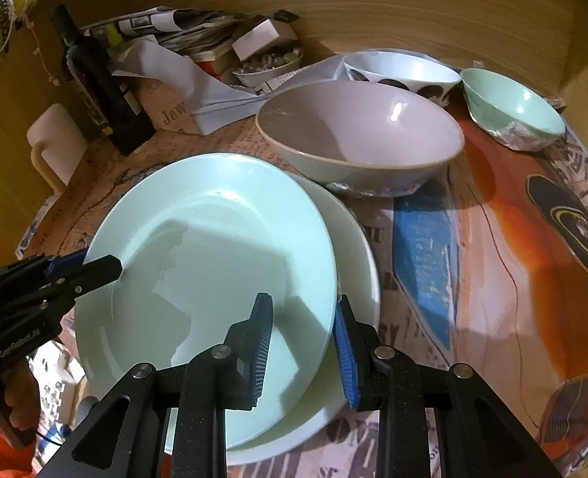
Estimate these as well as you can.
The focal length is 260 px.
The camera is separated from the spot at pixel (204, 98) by 32.3 centimeters.
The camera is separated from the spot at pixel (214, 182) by 17.1 centimeters.
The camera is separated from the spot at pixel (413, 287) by 14.8 centimeters.
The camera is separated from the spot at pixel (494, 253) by 14.6 centimeters.
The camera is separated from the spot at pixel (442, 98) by 21.7 centimeters.
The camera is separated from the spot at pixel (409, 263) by 15.9 centimeters.
